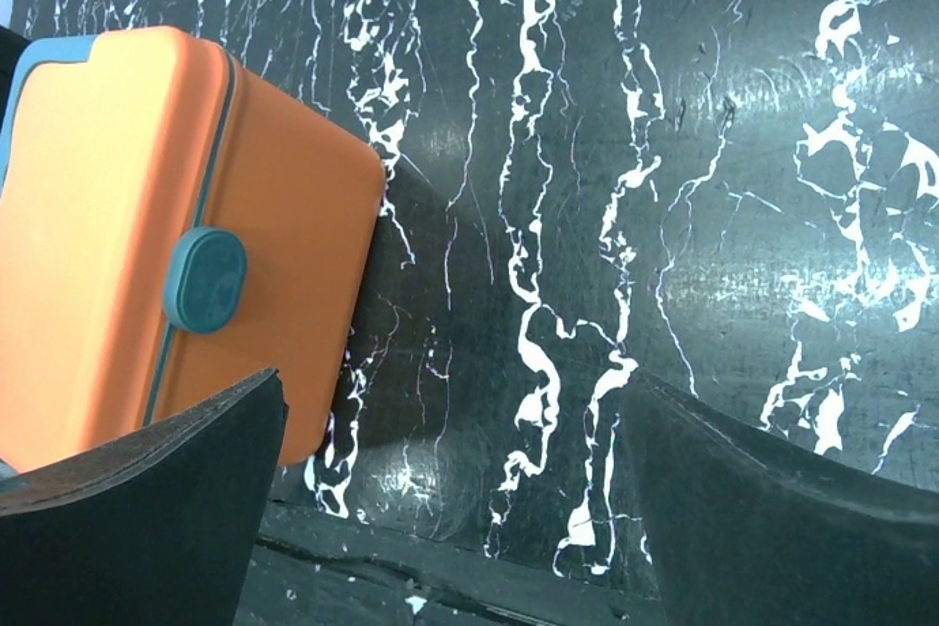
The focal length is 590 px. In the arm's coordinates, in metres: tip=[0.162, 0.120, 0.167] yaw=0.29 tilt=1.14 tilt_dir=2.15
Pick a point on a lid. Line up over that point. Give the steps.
Lid: pixel (123, 94)
Spot straight below the gripper: (623, 397)
Gap right in the image ≈ -0.168 m
Gap up in the image ≈ 0.132 m
Image right, in the arm's axes = (cos(yaw), sin(yaw)) = (cos(0.29), sin(0.29)) = (0.958, 0.286)
Image up, in the arm's axes = (-sin(yaw), cos(yaw)) = (-0.286, 0.958)
Move = gap right * image right + gap up * image up = -0.168 * (0.958, 0.286) + 0.132 * (-0.286, 0.958) = (-0.199, 0.078) m
Goal = tip + move = (0.162, 0.120) + (-0.199, 0.078) = (-0.037, 0.198) m
Length of the move = sqrt((-0.199)^2 + 0.078^2) = 0.214 m
Lined up already (within 0.02 m)? 0.214 >= 0.02, so no
